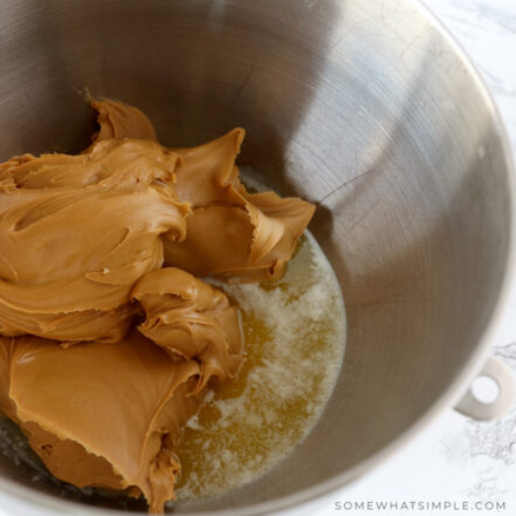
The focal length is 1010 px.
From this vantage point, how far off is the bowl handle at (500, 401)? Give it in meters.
Depth: 0.310 m.
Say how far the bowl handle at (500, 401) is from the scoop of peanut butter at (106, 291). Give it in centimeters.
13.2 cm or so.
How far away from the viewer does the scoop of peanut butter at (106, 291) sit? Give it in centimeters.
It's 34.6 cm away.
